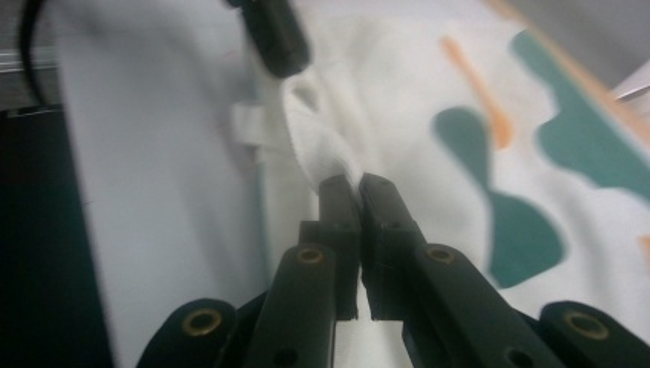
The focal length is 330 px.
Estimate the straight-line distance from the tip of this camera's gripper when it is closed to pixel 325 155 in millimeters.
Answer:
35

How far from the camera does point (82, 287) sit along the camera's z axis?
16.4cm

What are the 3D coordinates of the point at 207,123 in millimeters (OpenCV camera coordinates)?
(-81, -42, 232)

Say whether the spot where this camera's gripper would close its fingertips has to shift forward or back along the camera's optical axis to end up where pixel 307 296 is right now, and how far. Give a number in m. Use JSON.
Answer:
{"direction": "back", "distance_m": 0.052}

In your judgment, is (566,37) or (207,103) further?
(566,37)

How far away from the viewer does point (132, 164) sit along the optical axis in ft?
0.664

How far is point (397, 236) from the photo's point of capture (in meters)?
0.078

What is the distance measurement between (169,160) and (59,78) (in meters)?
0.099

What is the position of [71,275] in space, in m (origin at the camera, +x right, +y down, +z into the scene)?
(-0.127, 0.046, 0.165)

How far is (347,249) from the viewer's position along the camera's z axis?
8.1 cm

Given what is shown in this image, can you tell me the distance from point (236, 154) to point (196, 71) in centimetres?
8.4

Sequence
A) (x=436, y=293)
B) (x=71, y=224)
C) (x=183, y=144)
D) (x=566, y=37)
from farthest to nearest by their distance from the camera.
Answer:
(x=566, y=37), (x=183, y=144), (x=71, y=224), (x=436, y=293)

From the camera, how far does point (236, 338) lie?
0.058 meters

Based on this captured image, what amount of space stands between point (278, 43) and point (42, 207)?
15.5 centimetres

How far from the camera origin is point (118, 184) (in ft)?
0.636

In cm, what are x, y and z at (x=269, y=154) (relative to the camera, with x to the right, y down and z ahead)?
(-3.4, -1.8, 20.8)

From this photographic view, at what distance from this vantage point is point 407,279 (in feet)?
0.252

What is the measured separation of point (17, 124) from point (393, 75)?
0.250m

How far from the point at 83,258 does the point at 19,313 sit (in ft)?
0.106

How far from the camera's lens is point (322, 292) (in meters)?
0.061

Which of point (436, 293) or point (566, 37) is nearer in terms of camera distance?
point (436, 293)

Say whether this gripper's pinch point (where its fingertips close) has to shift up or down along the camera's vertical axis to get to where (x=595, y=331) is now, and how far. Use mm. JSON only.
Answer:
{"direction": "down", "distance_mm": 19}

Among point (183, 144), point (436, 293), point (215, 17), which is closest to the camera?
point (436, 293)

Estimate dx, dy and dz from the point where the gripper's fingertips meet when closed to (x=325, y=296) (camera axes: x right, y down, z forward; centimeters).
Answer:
(-0.9, 1.4, -5.3)

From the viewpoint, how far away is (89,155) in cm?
19.9

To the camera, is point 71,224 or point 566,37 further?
point 566,37

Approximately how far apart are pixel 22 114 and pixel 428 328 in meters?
0.262
